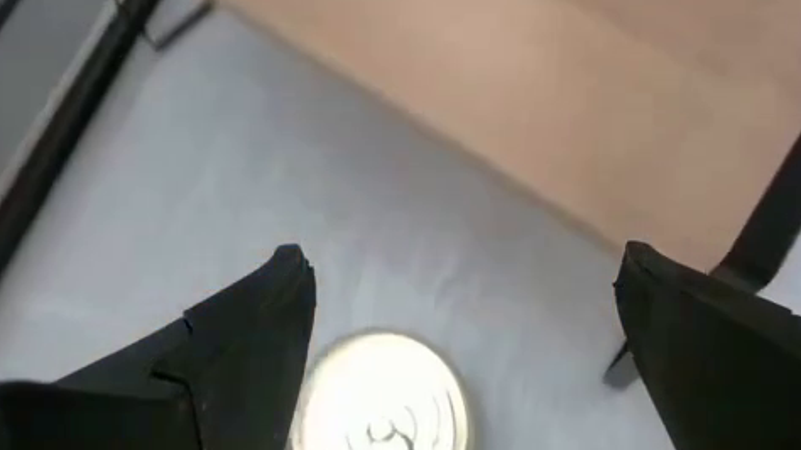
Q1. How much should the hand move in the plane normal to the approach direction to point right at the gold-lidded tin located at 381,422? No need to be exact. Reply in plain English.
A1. That's 0.03 m to the left and 0.13 m down.

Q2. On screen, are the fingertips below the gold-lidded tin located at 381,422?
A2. No.

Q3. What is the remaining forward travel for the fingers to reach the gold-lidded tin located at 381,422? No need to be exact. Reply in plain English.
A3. I'd say 0.10 m.

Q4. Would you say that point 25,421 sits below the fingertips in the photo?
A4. Yes.

